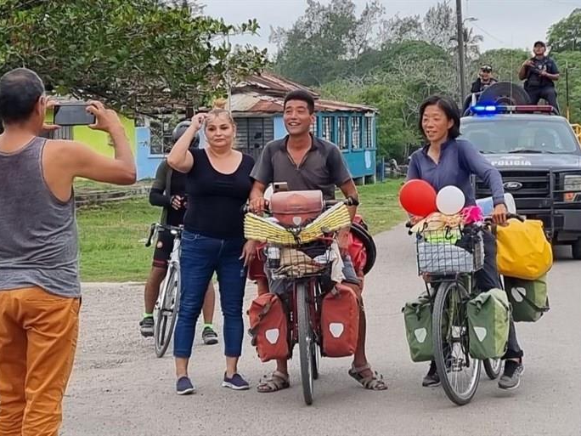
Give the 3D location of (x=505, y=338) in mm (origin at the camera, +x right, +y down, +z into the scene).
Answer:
(1406, 787, 6968)

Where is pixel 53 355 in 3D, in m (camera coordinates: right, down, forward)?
(-1.15, 0.67, 5.20)

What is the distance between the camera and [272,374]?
25.4ft

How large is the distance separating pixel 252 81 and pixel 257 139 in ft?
9.89

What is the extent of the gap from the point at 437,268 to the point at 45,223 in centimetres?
271

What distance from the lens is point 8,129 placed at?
5189mm

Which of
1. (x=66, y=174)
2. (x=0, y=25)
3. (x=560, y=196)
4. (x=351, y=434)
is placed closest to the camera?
(x=66, y=174)

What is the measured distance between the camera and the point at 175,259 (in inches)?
357

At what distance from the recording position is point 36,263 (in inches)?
203

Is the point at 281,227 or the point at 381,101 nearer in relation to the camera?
the point at 281,227

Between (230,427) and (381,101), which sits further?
(381,101)

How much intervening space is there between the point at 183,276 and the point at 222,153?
896 millimetres

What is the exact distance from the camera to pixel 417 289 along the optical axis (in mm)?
12179

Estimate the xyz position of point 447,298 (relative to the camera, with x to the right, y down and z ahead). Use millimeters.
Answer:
(1022, 526, 6960)

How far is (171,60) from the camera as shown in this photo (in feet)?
70.9

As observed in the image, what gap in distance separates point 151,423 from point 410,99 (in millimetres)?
49845

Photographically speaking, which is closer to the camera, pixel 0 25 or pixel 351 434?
pixel 351 434

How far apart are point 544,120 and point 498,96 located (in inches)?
90.0

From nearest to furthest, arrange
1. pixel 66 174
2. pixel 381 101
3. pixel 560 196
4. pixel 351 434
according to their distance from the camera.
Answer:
pixel 66 174 → pixel 351 434 → pixel 560 196 → pixel 381 101

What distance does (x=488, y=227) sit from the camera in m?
7.10

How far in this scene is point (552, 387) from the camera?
7.32m

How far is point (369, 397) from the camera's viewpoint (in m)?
7.20

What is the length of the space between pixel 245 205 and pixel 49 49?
44.4 feet
